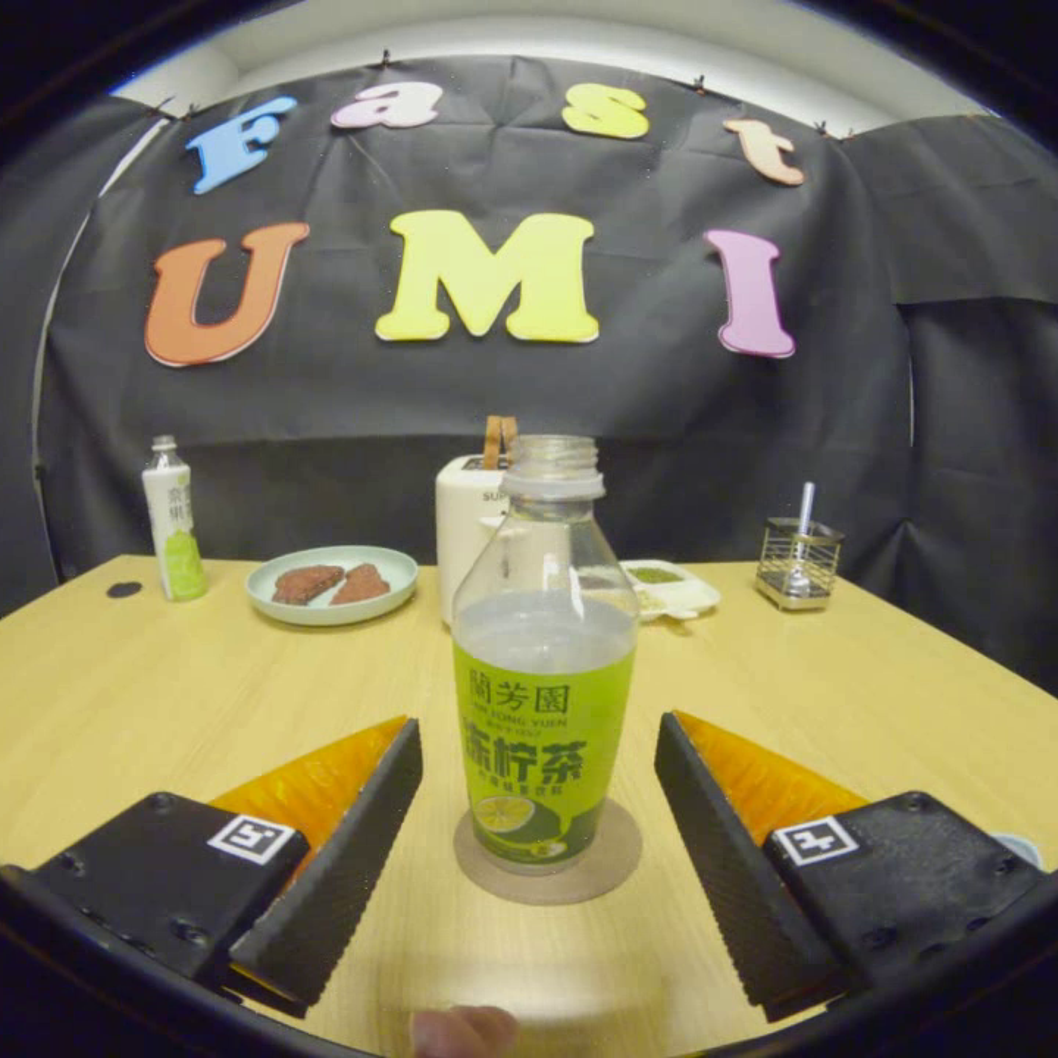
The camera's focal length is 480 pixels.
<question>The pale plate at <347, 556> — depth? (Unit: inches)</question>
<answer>about 21.9 inches</answer>
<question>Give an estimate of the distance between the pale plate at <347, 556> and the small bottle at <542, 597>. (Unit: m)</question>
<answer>about 0.486 meters</answer>
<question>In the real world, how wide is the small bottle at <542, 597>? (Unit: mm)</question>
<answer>about 53 millimeters</answer>
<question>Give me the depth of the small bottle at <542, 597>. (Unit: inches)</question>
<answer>about 5.2 inches</answer>
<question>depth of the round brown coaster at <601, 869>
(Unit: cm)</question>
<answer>about 16.8 centimeters</answer>
